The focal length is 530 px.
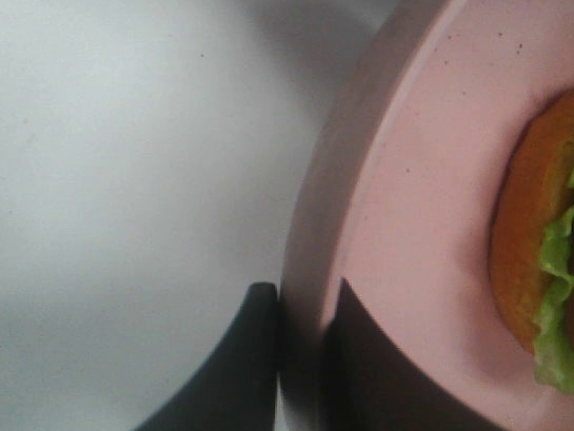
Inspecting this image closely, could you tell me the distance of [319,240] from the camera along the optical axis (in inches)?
3.55

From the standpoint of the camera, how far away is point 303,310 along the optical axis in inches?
3.75

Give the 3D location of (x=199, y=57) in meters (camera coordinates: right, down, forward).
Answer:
(-0.032, -0.057, 0.189)

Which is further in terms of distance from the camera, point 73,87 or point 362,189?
point 73,87

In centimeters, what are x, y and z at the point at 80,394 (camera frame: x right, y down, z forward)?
(-7.5, 6.5, 19.8)

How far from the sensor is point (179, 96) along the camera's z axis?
0.613 feet

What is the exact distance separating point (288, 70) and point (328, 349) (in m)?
0.152

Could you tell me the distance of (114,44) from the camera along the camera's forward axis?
168mm

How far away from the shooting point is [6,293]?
0.169 m

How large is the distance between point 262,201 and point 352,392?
15.2cm

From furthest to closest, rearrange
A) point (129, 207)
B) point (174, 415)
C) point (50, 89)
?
point (129, 207)
point (50, 89)
point (174, 415)

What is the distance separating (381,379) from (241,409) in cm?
2.1

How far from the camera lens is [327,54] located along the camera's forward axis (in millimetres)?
228

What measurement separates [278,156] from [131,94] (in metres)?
0.070

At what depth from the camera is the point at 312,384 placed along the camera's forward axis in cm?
9.4

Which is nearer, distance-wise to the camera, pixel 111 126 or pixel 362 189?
pixel 362 189

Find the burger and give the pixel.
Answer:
[539, 254]

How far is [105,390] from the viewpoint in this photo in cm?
20.4
